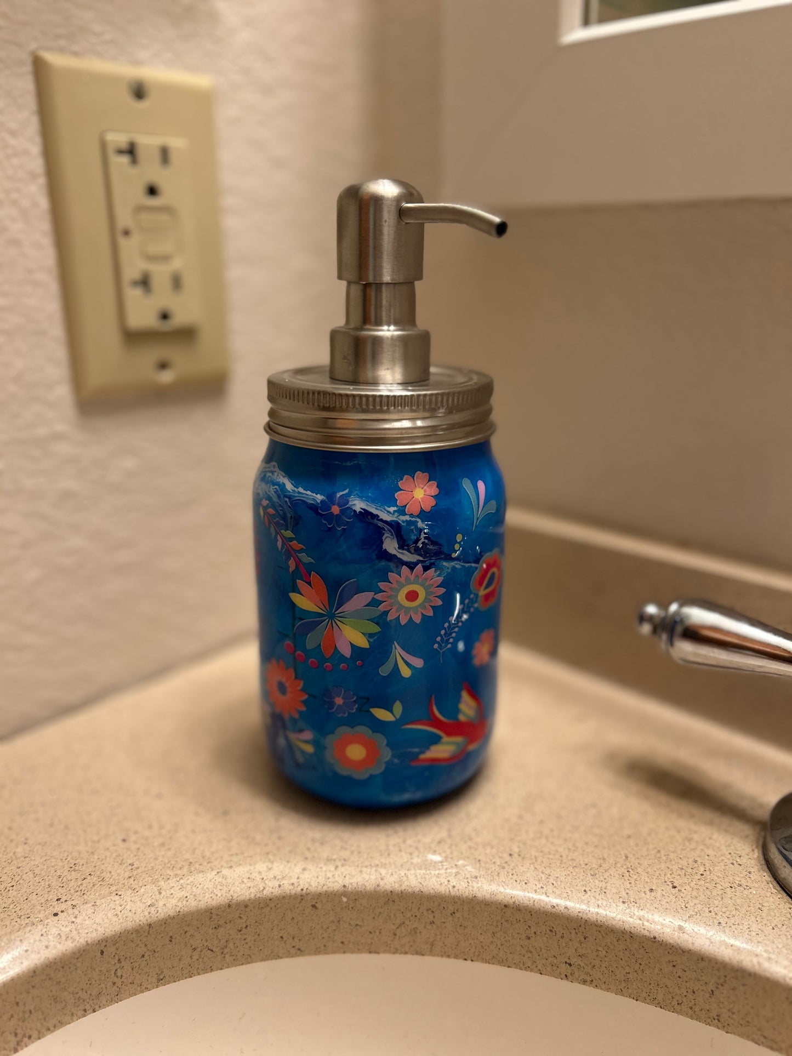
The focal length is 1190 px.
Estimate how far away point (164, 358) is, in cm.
45.5
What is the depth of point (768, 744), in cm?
43.2
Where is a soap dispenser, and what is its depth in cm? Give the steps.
Location: (380, 535)
Edges: (376, 805), (388, 180)
Apparent span = √((388 - 376)² + (805 - 180)²) = 625 px
Physical span ≈ 19.5 cm
Depth = focal length × physical span / apparent span = 1190 × 19.5 / 625 = 37.1 cm
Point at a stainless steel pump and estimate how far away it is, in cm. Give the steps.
Location: (385, 340)
Edges: (370, 450), (403, 184)
Apparent span = √((403 - 370)² + (450 - 184)²) = 268 px
Physical span ≈ 8.3 cm
Depth = focal length × physical span / apparent span = 1190 × 8.3 / 268 = 36.9 cm
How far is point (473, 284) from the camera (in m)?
0.487
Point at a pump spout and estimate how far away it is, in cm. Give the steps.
Location: (453, 216)
Edges: (400, 208), (508, 225)
Apparent span = √((508 - 400)² + (225 - 208)²) = 109 px
Physical span ≈ 3.3 cm
Depth = focal length × physical span / apparent span = 1190 × 3.3 / 109 = 36.0 cm
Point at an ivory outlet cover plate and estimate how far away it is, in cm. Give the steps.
Location: (133, 223)
Edges: (111, 64), (155, 388)
Apparent span = √((155 - 111)² + (388 - 64)²) = 327 px
Physical span ≈ 11.9 cm
Depth = focal length × physical span / apparent span = 1190 × 11.9 / 327 = 43.3 cm
